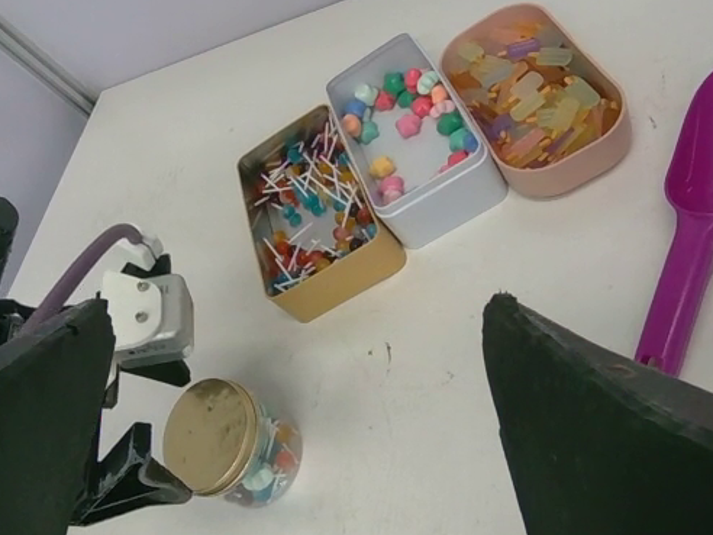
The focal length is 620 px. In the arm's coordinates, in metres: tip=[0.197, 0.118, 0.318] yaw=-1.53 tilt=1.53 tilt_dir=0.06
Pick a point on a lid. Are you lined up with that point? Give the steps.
Lid: at (212, 419)
Going straight down, the gripper lands at: (579, 531)
Offset right in the picture ≈ -0.224 m
Offset up in the picture ≈ 0.089 m
Picture right, in the arm's axes = (cos(yaw), sin(yaw)) = (cos(-1.53), sin(-1.53)) = (0.041, -0.999)
Picture up, in the arm's axes = (-sin(yaw), cos(yaw)) = (0.999, 0.041)
Move = offset right × picture right + offset up × picture up = -0.224 × (0.041, -0.999) + 0.089 × (0.999, 0.041) = (0.080, 0.227) m
Target = tip + move = (0.197, 0.118) + (0.080, 0.227) = (0.277, 0.345) m
Distance to move = √(0.080² + 0.227²) = 0.241 m
Lined up (within 0.02 m)? 0.241 ≥ 0.02, so no
